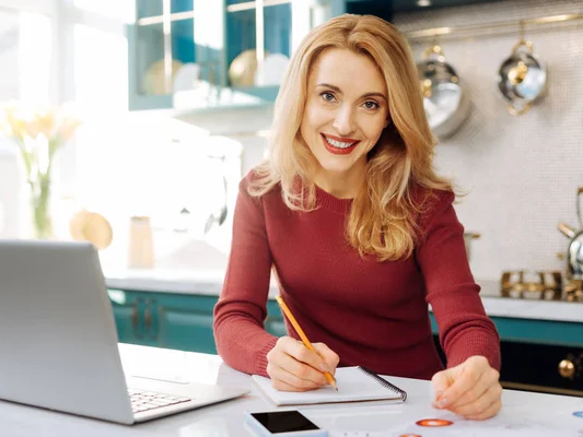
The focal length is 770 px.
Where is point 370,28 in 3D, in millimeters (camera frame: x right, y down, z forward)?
(156, -376, 1522)

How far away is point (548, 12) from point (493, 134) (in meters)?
0.46

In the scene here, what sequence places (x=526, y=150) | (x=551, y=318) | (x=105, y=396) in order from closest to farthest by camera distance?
(x=105, y=396) < (x=551, y=318) < (x=526, y=150)

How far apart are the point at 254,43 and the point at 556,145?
1.26 m

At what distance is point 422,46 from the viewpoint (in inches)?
117

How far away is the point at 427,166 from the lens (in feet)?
5.44

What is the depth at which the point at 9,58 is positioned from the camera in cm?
390

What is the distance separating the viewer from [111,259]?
12.5 ft

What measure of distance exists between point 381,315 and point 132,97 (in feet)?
6.83

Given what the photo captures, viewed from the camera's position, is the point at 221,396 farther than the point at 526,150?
No

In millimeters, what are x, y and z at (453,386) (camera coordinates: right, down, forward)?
(210, 218, 997)

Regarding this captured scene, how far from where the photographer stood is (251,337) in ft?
4.44

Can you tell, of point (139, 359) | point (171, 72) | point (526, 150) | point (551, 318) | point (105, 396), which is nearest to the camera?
point (105, 396)

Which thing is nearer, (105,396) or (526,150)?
(105,396)

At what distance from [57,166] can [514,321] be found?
2.63m

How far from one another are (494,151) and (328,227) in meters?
1.42

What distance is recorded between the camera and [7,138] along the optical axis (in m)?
3.66

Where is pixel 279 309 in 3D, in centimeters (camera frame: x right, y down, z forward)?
(-4, 31, 261)

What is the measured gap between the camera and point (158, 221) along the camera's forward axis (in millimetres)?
3677

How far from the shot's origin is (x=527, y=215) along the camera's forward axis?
279 centimetres

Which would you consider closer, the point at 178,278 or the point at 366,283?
the point at 366,283

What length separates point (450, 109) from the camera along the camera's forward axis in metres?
2.82

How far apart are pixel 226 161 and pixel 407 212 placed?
199 cm
